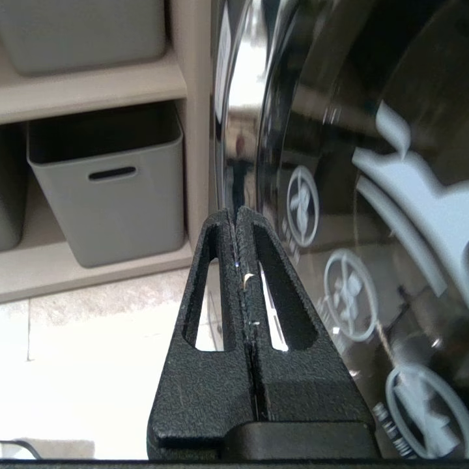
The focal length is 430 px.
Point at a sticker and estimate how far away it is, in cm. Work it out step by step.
Location: (346, 277)
Edges: (336, 250), (364, 340)
Size in pixels = √((364 - 336)² + (340 - 250)²) = 94 px
Real size ≈ 5.6 cm
Distance = focal length × real size / size in pixels = 430 × 5.6 / 94 = 25.6 cm
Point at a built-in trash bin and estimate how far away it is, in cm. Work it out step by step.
Location: (112, 181)
Edges: (46, 196), (182, 175)
Size in pixels = √((182 - 46)² + (196 - 175)²) = 138 px
Real size ≈ 23.6 cm
Distance = focal length × real size / size in pixels = 430 × 23.6 / 138 = 73.5 cm
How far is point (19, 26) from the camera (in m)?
0.576
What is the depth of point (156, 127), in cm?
90.2
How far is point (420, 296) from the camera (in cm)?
20.0
